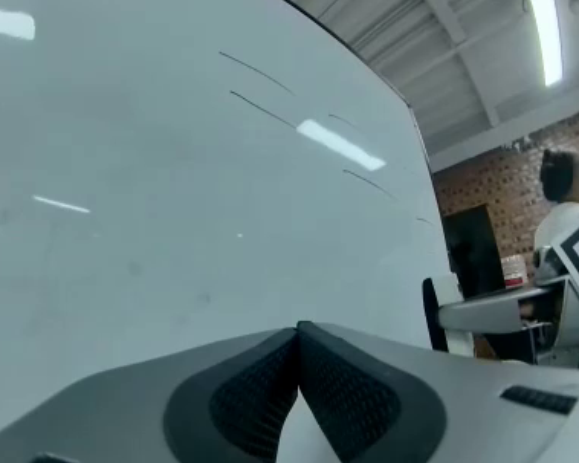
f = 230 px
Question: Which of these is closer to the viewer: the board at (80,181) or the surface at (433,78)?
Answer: board at (80,181)

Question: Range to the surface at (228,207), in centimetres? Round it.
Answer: 18

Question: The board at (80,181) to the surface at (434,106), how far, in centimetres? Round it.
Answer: 256

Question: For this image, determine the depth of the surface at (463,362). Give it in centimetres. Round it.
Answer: 6

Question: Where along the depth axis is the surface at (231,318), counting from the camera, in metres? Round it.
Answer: 0.16

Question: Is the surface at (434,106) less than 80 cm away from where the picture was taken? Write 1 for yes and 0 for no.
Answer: 0

